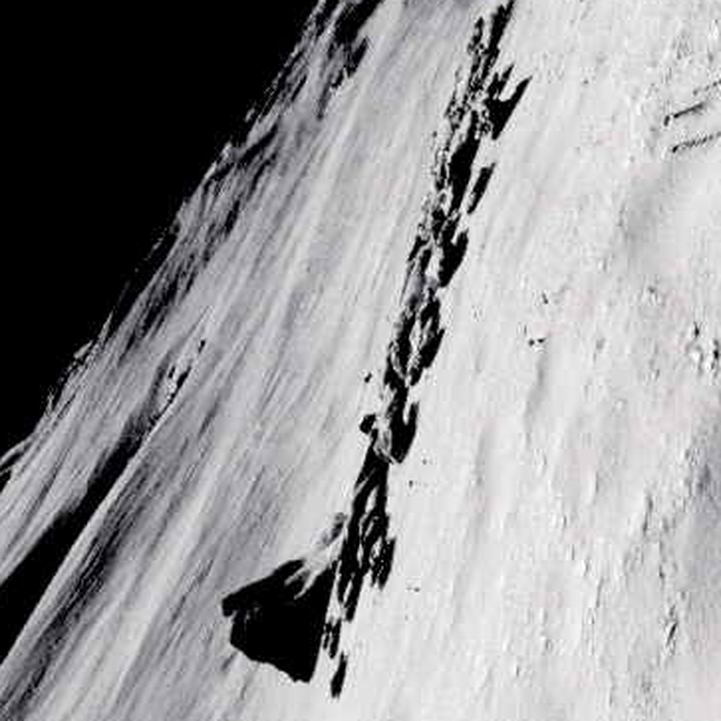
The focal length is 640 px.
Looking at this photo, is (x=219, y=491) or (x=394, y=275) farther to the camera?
(x=219, y=491)

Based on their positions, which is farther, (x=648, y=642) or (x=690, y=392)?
(x=690, y=392)

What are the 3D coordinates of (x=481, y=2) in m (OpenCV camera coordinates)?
(5.91, -17.59, 28.39)

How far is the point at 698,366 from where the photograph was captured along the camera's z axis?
2296mm

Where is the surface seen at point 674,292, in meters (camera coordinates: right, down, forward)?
(1.38, -0.30, 2.64)

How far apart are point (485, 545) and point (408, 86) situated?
138 feet

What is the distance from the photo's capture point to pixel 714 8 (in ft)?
10.5

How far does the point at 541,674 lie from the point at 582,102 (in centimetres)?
464

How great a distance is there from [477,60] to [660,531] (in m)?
17.4

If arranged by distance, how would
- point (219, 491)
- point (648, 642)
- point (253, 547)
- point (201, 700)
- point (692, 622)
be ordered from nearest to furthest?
point (692, 622) < point (648, 642) < point (201, 700) < point (253, 547) < point (219, 491)

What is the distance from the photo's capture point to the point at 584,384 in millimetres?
3259

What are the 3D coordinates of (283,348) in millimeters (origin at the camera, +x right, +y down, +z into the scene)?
(-4887, -1141, 43368)

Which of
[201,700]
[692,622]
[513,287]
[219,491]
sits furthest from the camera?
[219,491]

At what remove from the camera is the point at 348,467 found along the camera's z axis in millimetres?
19590

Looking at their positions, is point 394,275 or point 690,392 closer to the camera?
point 690,392

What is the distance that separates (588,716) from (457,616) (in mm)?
2070

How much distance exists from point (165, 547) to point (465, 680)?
45.4 meters

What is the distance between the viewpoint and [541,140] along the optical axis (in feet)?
21.6

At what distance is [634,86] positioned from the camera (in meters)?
4.11

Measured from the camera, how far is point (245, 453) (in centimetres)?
3566

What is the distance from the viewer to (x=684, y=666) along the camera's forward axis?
1.91 metres

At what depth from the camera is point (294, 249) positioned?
68.3 metres

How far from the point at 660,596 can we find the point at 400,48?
73385mm
